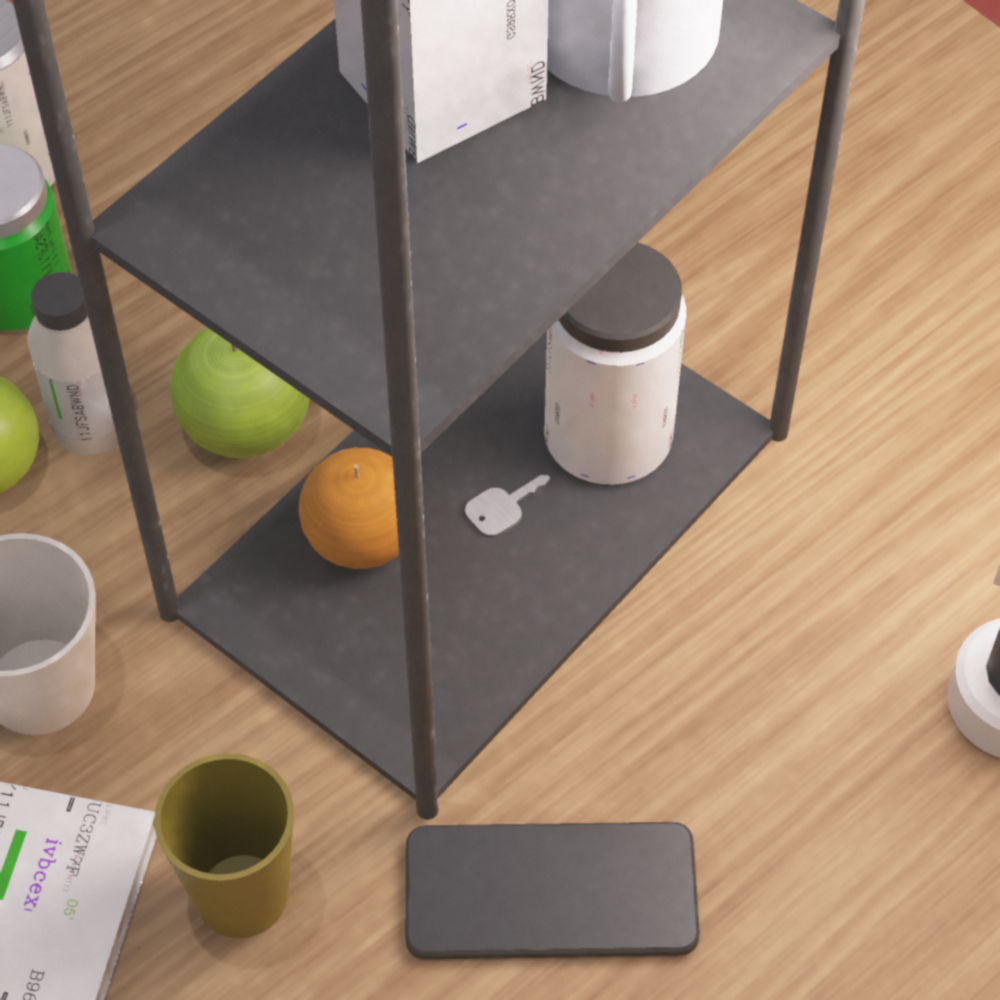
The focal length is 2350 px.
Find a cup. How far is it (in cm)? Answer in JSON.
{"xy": [228, 837], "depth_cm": 118.8}
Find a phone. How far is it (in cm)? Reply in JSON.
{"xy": [551, 890], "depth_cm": 118.7}
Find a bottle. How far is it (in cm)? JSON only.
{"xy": [69, 366], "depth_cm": 127.5}
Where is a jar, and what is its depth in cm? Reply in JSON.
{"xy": [617, 371], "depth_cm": 122.8}
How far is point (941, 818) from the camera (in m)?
1.218
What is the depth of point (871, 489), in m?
1.331
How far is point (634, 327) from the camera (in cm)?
121.2
